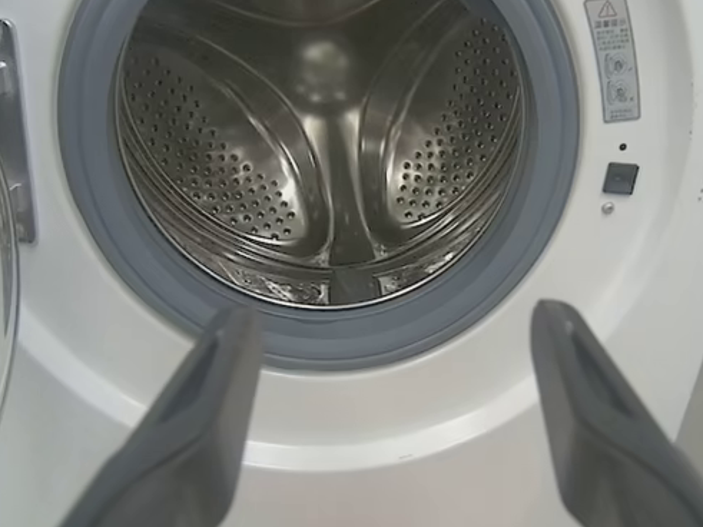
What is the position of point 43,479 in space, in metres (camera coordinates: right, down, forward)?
(-0.222, 0.156, 0.530)

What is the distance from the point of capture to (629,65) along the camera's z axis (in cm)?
42.6

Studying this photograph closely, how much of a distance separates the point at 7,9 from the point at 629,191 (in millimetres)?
405

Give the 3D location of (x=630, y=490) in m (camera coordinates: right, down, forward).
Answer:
(0.029, 0.024, 0.072)

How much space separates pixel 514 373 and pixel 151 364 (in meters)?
0.26

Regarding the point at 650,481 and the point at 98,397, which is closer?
the point at 650,481

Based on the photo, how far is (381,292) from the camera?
0.52 m

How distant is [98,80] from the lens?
0.42 metres

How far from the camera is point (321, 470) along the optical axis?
537 mm

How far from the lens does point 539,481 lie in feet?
1.80

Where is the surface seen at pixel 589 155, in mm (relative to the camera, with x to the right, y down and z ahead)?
(160, -72, 455)

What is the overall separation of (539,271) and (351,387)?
0.16 m

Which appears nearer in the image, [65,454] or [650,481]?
[650,481]

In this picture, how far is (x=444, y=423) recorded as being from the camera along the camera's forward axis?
54.1 cm

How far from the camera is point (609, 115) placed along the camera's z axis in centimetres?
44.2

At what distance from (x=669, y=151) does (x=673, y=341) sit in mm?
142

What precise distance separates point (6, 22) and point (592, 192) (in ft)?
1.25

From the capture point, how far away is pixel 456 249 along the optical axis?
510 millimetres

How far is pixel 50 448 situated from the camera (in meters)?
0.52

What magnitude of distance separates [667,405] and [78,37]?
47.8 cm
